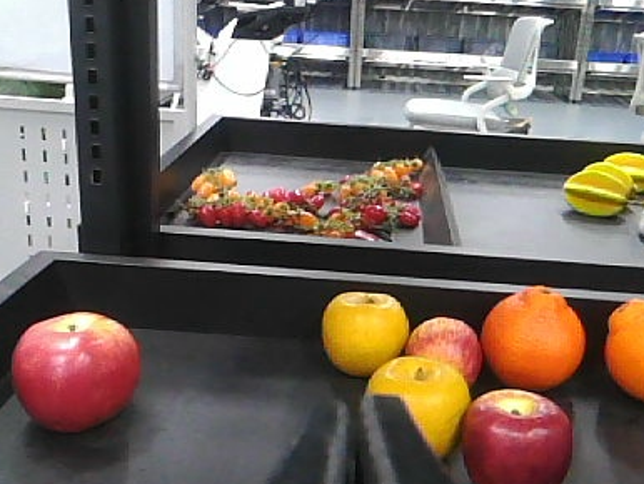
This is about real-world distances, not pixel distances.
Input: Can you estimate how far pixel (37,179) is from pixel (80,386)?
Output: 103.4 centimetres
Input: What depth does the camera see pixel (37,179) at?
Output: 156.3 centimetres
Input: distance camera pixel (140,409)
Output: 69.6 centimetres
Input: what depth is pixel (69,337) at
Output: 62.8 centimetres
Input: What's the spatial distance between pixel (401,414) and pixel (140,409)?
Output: 62.2 centimetres
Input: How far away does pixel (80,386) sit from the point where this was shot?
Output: 61.8 centimetres
